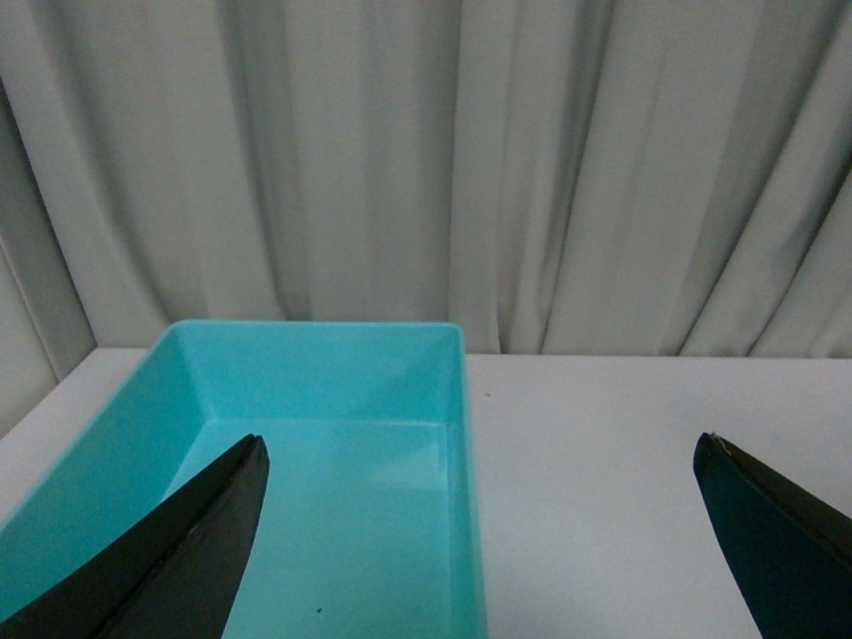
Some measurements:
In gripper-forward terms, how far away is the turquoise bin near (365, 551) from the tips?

6.4 inches

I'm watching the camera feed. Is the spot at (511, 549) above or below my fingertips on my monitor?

below

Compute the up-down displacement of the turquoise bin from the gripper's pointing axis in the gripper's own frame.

down 9.8 inches

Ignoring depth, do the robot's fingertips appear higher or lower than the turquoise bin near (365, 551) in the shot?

higher

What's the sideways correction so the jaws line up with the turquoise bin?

left 2.0 inches

